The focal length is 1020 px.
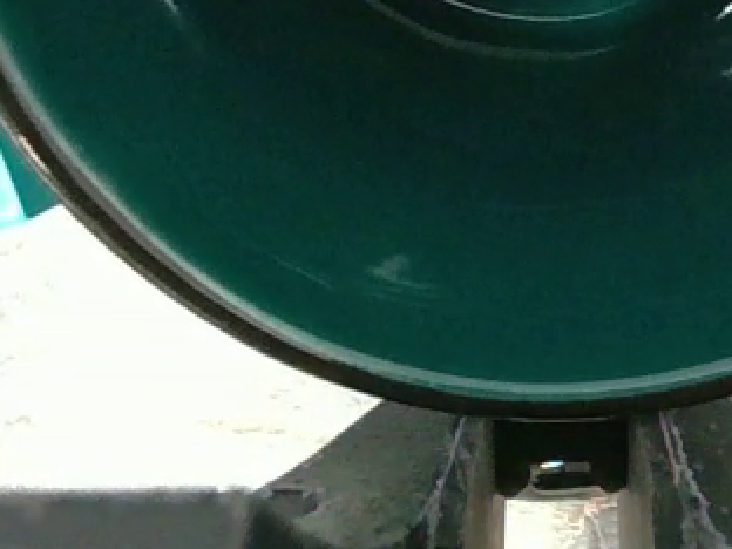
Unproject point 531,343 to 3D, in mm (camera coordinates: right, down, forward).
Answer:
(16, 7, 96)

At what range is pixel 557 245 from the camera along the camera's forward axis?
0.354 ft

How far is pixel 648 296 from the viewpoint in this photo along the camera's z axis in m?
0.099

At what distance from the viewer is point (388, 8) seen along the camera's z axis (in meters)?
0.138

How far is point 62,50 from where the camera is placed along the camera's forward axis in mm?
93

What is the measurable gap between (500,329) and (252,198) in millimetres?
28

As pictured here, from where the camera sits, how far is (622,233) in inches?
4.23

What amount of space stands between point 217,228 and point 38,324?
0.097 meters

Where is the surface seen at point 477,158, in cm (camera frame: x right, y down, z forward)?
(1.3, -1.4, 11.9)

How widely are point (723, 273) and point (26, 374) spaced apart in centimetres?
12.9

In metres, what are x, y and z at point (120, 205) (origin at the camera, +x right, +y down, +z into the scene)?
(-0.020, -0.006, 0.091)

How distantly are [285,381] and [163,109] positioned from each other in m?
0.086

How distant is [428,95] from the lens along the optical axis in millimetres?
127

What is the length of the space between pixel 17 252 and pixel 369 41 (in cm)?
7.9

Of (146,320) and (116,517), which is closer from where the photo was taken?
(116,517)

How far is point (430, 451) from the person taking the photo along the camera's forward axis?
0.289 ft

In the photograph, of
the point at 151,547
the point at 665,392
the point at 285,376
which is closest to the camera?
the point at 151,547

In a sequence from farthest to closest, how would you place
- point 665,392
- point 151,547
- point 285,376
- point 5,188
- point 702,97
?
point 285,376 → point 5,188 → point 702,97 → point 665,392 → point 151,547

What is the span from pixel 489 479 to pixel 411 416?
0.061ft

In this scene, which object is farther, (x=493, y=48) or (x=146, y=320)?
(x=146, y=320)

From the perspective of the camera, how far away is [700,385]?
89 mm

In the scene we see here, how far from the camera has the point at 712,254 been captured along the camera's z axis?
101mm

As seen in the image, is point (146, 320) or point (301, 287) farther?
point (146, 320)
